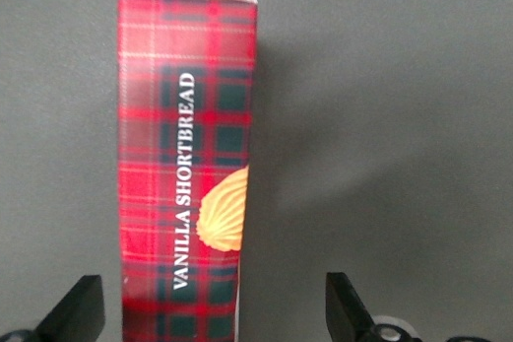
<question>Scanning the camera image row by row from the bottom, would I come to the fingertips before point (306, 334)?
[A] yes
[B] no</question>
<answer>B</answer>
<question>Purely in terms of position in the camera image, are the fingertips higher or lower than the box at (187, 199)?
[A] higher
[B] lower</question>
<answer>B</answer>
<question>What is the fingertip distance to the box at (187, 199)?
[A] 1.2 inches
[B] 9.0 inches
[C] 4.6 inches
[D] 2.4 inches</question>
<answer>D</answer>
